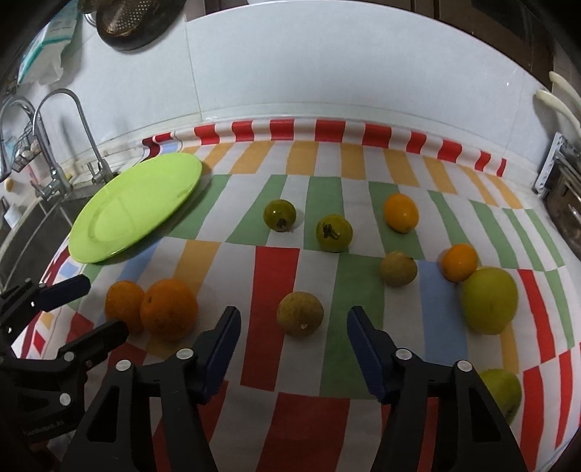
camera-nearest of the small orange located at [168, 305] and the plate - the small orange
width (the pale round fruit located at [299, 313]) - 0.03 metres
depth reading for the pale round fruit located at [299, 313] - 0.12 metres
